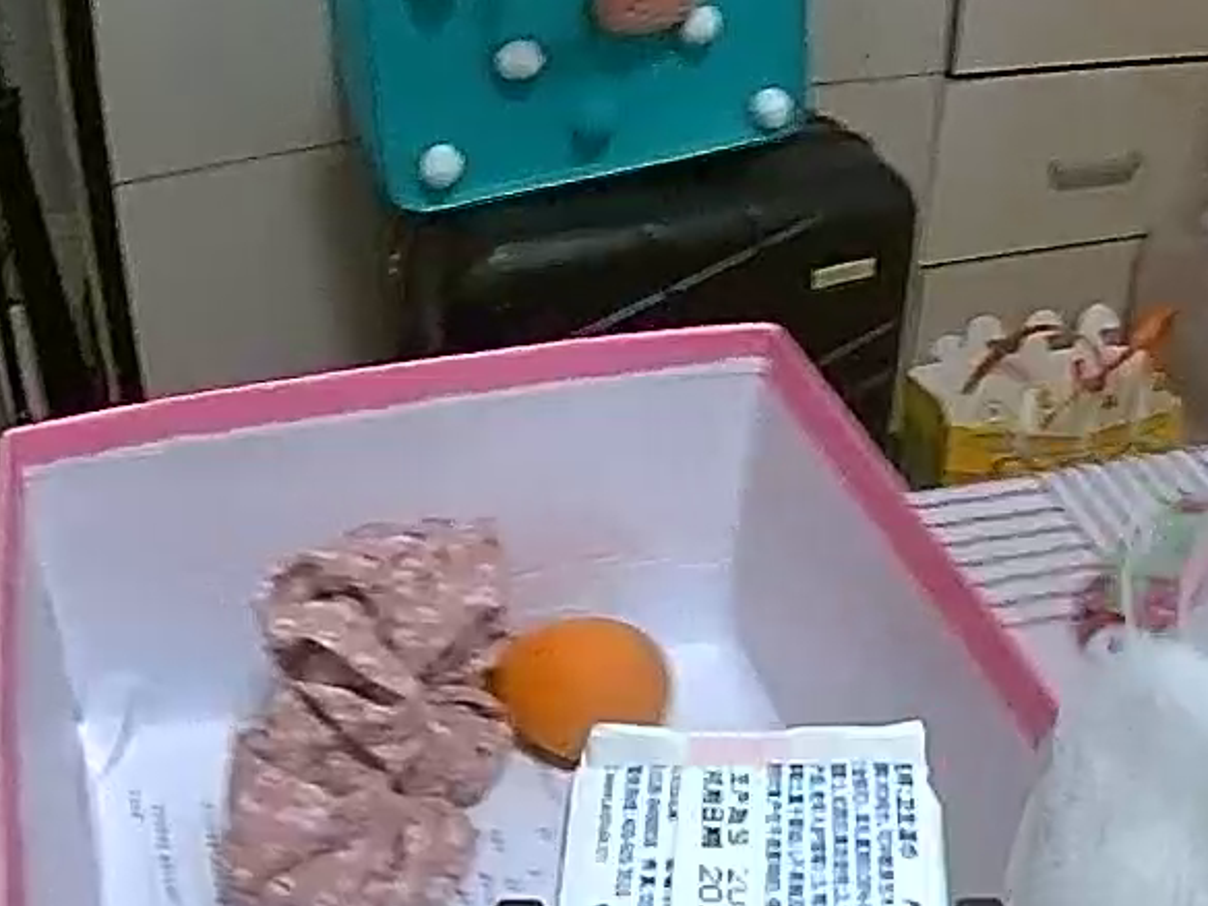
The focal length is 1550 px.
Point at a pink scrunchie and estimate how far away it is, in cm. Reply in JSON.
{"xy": [358, 784], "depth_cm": 35.2}
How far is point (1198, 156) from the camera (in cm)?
142.4
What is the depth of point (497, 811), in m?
0.412
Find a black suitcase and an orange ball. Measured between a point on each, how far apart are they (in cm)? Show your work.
Black suitcase: pixel (660, 267), depth ~ 98.4 cm
Orange ball: pixel (580, 681), depth ~ 41.3 cm
Offset in the image plane ~ 22.8 cm
Depth offset = 98.4 - 41.3 = 57.1 cm
Distance = sqrt(offset in the image plane**2 + depth offset**2) = sqrt(22.8**2 + 57.1**2) = 61.5 cm
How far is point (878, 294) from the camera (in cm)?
107.7
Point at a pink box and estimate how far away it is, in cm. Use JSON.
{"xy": [882, 489], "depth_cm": 36.0}
